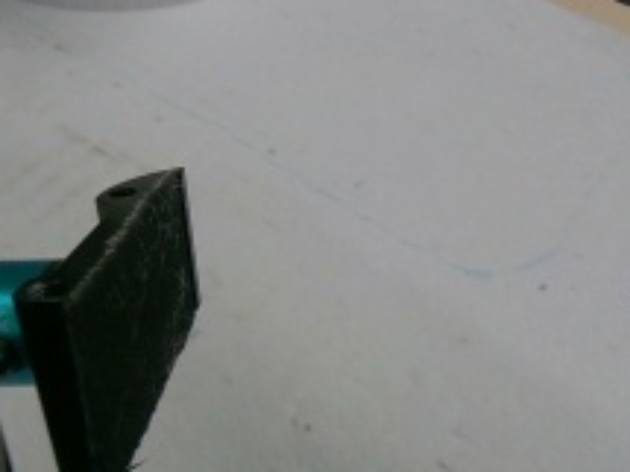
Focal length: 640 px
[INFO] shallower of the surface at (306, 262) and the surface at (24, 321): surface at (24, 321)
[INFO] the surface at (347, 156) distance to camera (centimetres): 26
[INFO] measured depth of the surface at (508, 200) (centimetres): 24
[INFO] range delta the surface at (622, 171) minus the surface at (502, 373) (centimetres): 6
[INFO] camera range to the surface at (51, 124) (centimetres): 26
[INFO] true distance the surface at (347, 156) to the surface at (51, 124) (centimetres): 12
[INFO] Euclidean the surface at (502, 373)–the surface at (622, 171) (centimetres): 12
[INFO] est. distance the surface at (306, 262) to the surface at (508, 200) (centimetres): 8
